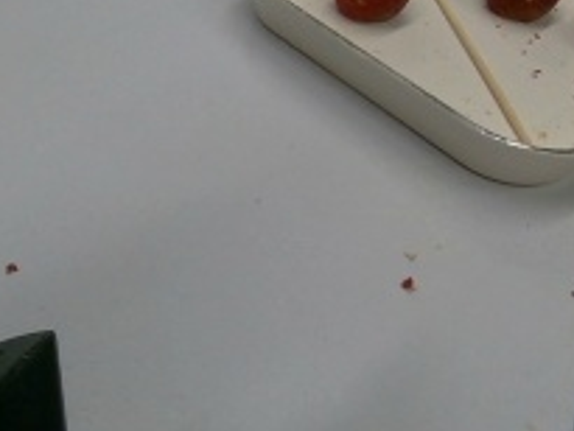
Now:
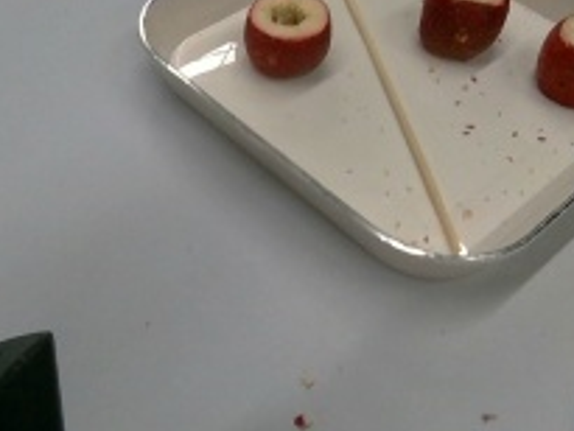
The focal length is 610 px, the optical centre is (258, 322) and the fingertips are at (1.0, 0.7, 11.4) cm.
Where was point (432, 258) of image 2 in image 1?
[521, 149]
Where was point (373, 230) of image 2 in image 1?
[465, 123]
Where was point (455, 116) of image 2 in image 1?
[523, 62]
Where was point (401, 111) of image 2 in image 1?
[475, 53]
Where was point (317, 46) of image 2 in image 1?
out of view
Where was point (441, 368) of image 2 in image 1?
[529, 254]
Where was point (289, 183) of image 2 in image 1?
[383, 96]
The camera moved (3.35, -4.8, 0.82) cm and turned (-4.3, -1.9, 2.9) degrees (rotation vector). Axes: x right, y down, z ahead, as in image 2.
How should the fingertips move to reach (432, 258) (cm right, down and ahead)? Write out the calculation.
In image 1: (521, 149)
Lens distortion: small
Corrected for the turn = (521, 149) rotated by (4.3, 1.9, -2.9) degrees = (542, 81)
Disparity in y = 81 − 258 = -177 px
Pixels from centre = 81 − 322 = -241 px
Depth = (focal length × move down − pixels from centre × move ahead) ÷ disparity = (610 × (-4.8) − (-241) × 0.82) ÷ (-177) = (-2928 − (-197.62)) ÷ (-177) = -2730.38 ÷ (-177) = 15.4 cm
Right of the camera = (x − centre x) × depth ÷ focal length = (432 − 258) × 15.4 ÷ 610 = 4.4 cm
Down from the camera = (y − centre y) × depth ÷ focal length = (258 − 322) × 15.4 ÷ 610 = -1.6 cm
Offset = (right, down, depth) − fingertips = (4.4, -1.6, 15.4) − (1.0, 0.7, 11.4) = (3.4, -2.3, 4.0) cm
Between the fingers? no
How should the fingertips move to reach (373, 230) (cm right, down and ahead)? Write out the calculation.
In image 1: (465, 123)
Lens distortion: small
Corrected for the turn = (465, 123) rotated by (4.3, 1.9, -2.9) degrees = (482, 57)
Disparity in y = 57 − 230 = -173 px
Pixels from centre = 57 − 322 = -265 px
Depth = (focal length × move down − pixels from centre × move ahead) ÷ disparity = (610 × (-4.8) − (-265) × 0.82) ÷ (-173) = (-2928 − (-217.3)) ÷ (-173) = -2710.7 ÷ (-173) = 15.7 cm
Right of the camera = (x − centre x) × depth ÷ focal length = (373 − 258) × 15.7 ÷ 610 = 3.0 cm
Down from the camera = (y − centre y) × depth ÷ focal length = (230 − 322) × 15.7 ÷ 610 = -2.4 cm
Offset = (right, down, depth) − fingertips = (3.0, -2.4, 15.7) − (1.0, 0.7, 11.4) = (2.0, -3.1, 4.3) cm
Between the fingers? no
